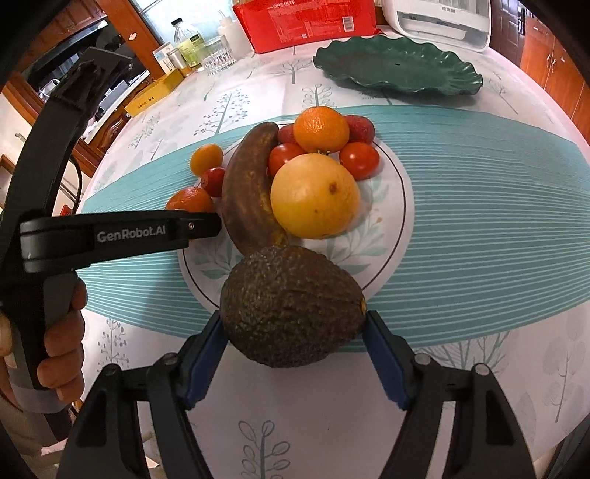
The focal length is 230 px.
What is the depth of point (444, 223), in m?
0.132
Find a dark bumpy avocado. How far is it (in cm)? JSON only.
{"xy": [290, 306], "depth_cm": 8.7}
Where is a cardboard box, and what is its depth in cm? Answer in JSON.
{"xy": [165, 85], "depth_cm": 39.5}
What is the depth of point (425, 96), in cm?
18.2
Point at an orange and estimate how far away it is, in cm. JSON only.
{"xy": [320, 130], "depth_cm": 13.3}
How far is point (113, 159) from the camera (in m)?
0.358
